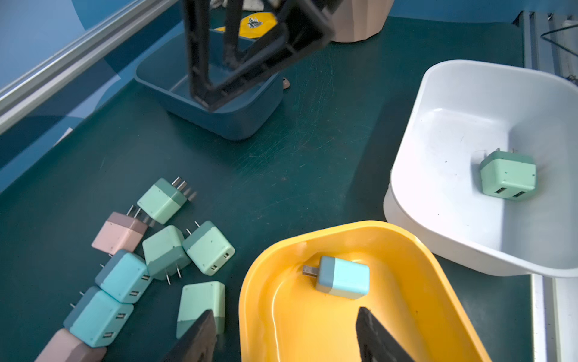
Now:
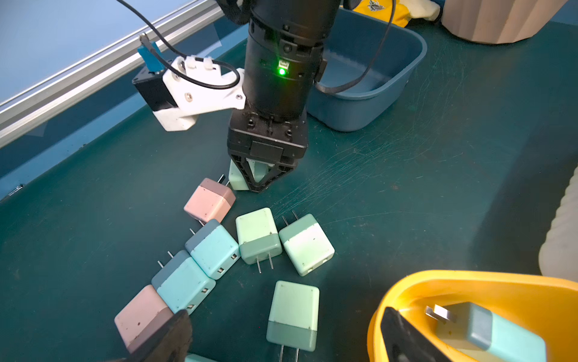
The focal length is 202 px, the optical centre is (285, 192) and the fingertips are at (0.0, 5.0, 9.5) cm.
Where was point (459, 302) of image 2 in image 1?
[319, 257]
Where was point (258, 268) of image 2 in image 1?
[168, 280]
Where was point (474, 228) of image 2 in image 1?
[343, 196]
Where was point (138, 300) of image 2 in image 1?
[51, 345]
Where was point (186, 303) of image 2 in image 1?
[100, 333]
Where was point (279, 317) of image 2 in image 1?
[185, 316]
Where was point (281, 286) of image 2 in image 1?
[185, 290]
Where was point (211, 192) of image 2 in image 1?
[117, 226]
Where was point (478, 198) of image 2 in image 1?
[345, 171]
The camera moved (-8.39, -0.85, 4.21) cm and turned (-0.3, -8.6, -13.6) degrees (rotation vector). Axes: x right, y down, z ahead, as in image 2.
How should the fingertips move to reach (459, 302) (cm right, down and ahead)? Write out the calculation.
In image 1: (319, 257)
Lens distortion: small
Without the rotation = (319, 257) rotated by (0.3, 8.6, 13.6) degrees = (334, 268)
Disparity in x = 334 - 459 = -125 px
Pixels from centre = 334 - 285 = 49 px
Depth = (focal length * move right - pixels from centre * move ahead) / disparity = (202 * (-8.39) - 49 * 4.21) / (-125) = (-1694.78 - 206.29) / (-125) = -1901.07 / (-125) = 15.2 cm
Right of the camera ~ 13.1 cm
Down from the camera ~ 7.7 cm
Offset = (right, down, depth) - fingertips = (13.1, 7.7, 15.2) - (0.0, 5.0, 9.5) = (13.1, 2.7, 5.7) cm
If I closed now, would that point be between the fingertips? no
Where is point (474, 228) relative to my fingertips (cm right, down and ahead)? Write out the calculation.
In image 1: (343, 196)
Lens distortion: small
Without the rotation = (343, 196) rotated by (0.3, 8.6, 13.6) degrees = (375, 213)
Disparity in x = 375 - 474 = -99 px
Pixels from centre = 375 - 285 = 90 px
Depth = (focal length * move right - pixels from centre * move ahead) / disparity = (202 * (-8.39) - 90 * 4.21) / (-99) = (-1694.78 - 378.9) / (-99) = -2073.68 / (-99) = 20.9 cm
Right of the camera ~ 19.6 cm
Down from the camera ~ 3.4 cm
Offset = (right, down, depth) - fingertips = (19.6, 3.4, 20.9) - (0.0, 5.0, 9.5) = (19.6, -1.6, 11.4) cm
If I closed now, would that point be between the fingertips? no
